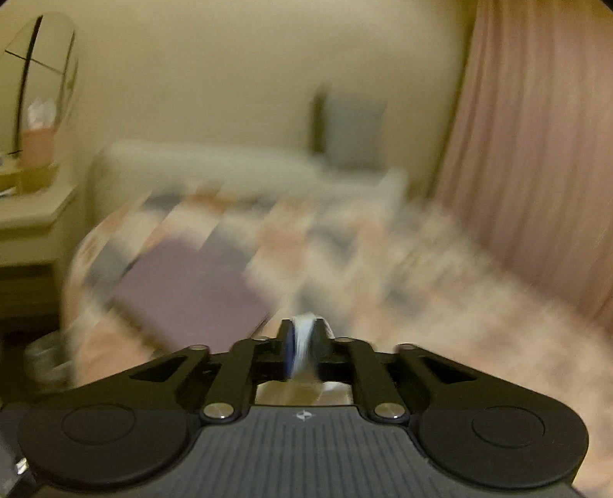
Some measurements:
**Question:** Between the folded purple garment @ [192, 293] and the spot @ [354, 130], how far is it in centimeters?
**Answer:** About 115.0 cm.

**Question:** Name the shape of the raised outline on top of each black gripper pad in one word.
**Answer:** Circle

**Question:** Depth to the spot at [461, 130], please. I need it in centimeters.
**Answer:** About 170.0 cm.

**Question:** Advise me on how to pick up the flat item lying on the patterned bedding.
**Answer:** Pinch it near one edge and lift gently, so the bedding underneath isn't grabbed too.

**Question:** How far from the camera would you say the spot at [252, 267] is in centimeters?
**Answer:** About 62.4 cm.

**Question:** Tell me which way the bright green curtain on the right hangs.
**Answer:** The curtain on the right hangs vertically, but it is a dusty pink colour, not bright green.

